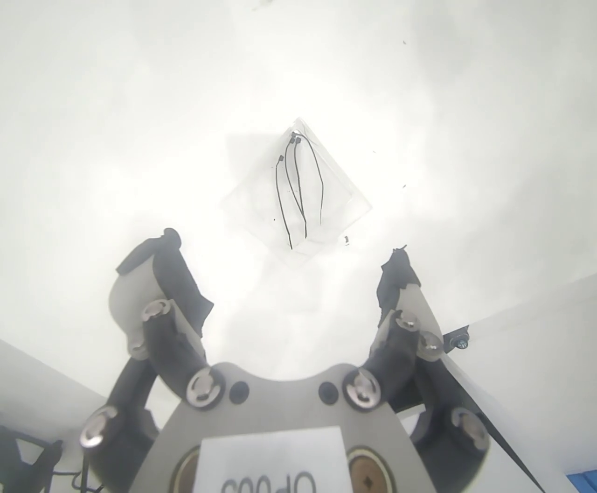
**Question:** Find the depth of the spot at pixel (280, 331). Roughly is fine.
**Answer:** 29 centimeters

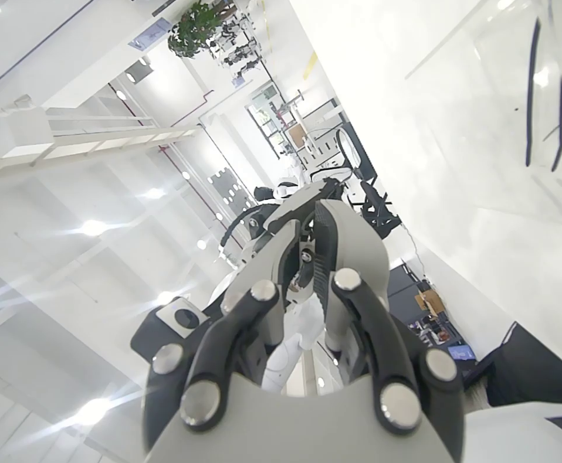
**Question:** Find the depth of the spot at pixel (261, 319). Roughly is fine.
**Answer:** 8 centimeters

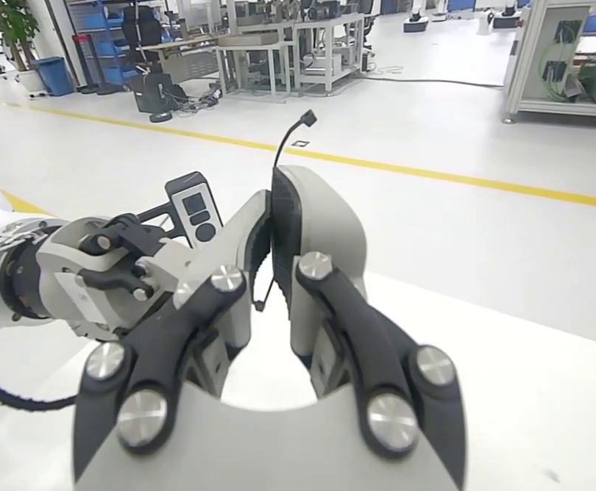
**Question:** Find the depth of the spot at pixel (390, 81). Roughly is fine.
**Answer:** 387 centimeters

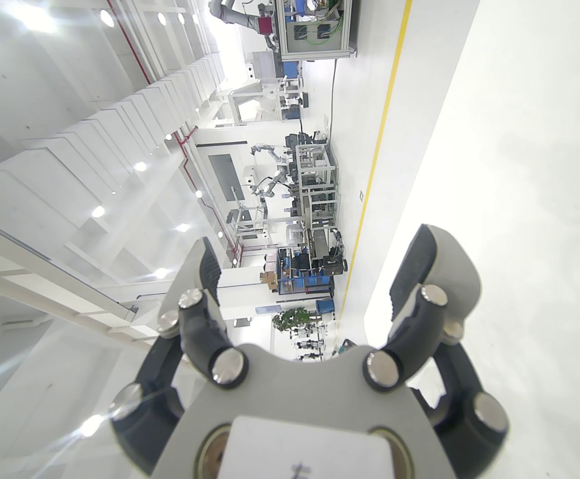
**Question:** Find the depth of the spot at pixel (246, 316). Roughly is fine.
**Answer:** 604 centimeters

